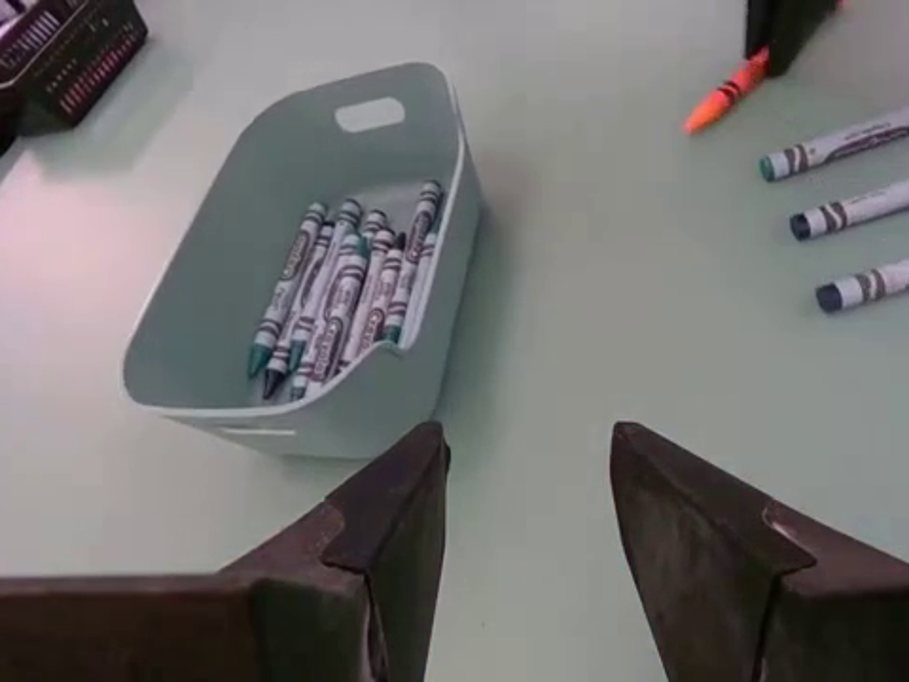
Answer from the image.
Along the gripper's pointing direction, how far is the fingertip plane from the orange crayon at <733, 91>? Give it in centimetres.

~17.4 cm

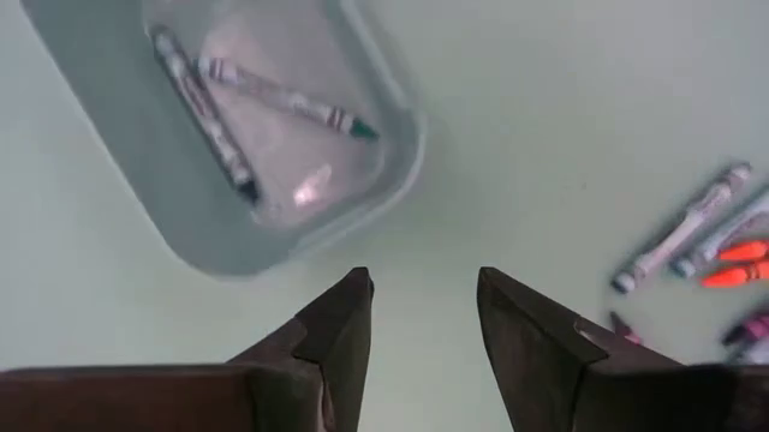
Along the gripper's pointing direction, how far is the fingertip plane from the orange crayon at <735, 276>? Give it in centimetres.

~6.8 cm

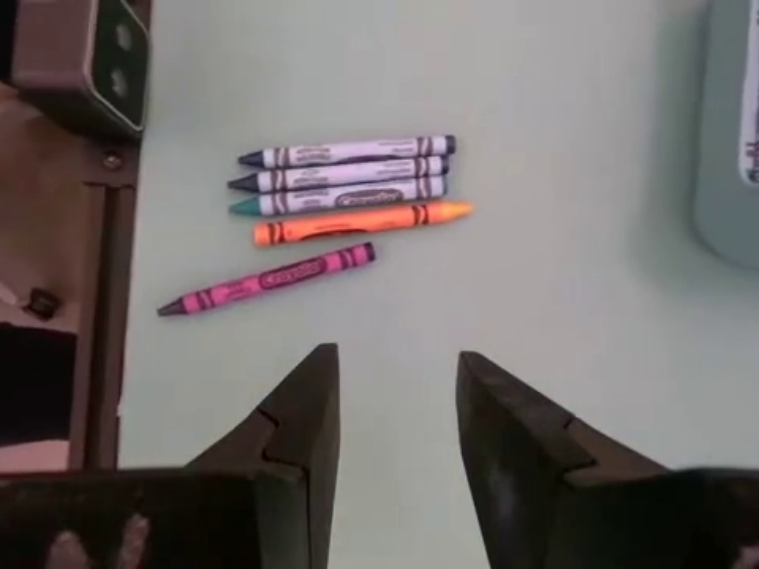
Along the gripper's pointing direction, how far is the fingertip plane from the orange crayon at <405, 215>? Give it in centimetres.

~11.4 cm

